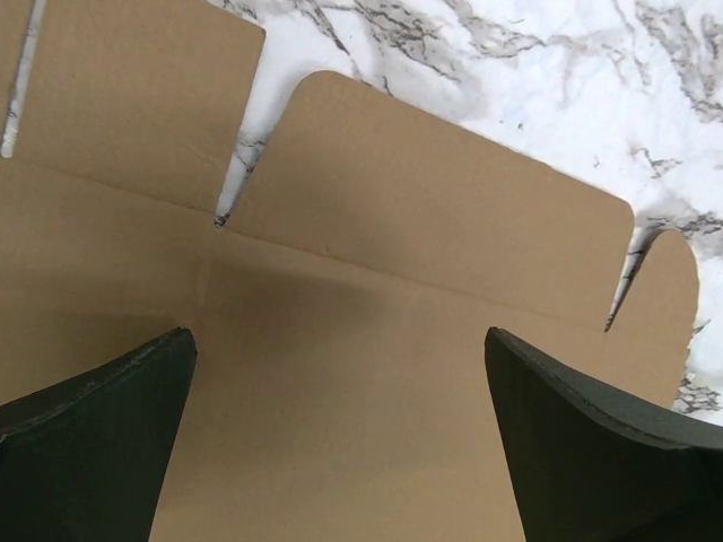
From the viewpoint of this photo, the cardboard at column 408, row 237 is 180 mm away.
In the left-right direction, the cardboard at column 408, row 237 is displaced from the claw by 25 mm to the right.
